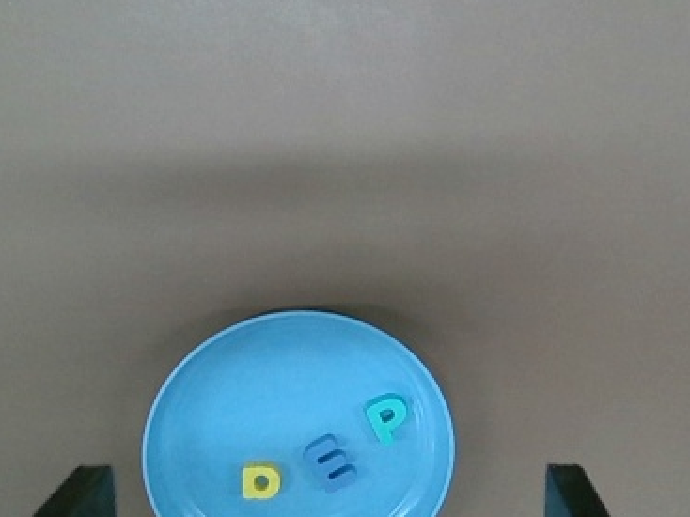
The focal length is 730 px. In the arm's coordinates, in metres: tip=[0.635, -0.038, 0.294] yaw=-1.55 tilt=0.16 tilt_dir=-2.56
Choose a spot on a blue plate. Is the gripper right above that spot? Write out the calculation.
Blue plate: at (194, 405)
Going straight down, the gripper lands at: (320, 200)
Error right in the image ≈ -0.086 m
Error up in the image ≈ -0.128 m
Image right, in the arm's axes = (cos(yaw), sin(yaw)) = (cos(-1.55), sin(-1.55)) = (0.021, -1.000)
Image up, in the arm's axes = (-sin(yaw), cos(yaw)) = (1.000, 0.021)
Move = error right × image right + error up × image up = -0.086 × (0.021, -1.000) + (-0.128) × (1.000, 0.021) = (-0.130, 0.083) m
Goal = tip + move = (0.635, -0.038) + (-0.130, 0.083) = (0.505, 0.045) m
Distance to move = √((-0.130)² + 0.083²) = 0.154 m
Lined up (within 0.02 m)? 0.154 ≥ 0.02, so no
